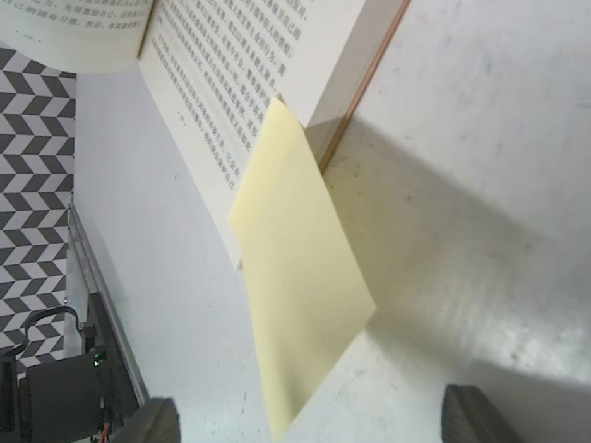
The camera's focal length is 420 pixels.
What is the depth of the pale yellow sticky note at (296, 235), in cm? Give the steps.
True size ≈ 7.5 cm
Edge pixels: (270, 103), (324, 377)
Size in the image = √((324 − 270)² + (377 − 103)²) = 279 px
Distance = focal length × true size ÷ size in the image = 420 × 7.5 ÷ 279 = 11.3 cm
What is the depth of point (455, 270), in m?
0.095
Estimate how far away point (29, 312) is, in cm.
65.4
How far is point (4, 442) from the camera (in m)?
0.300
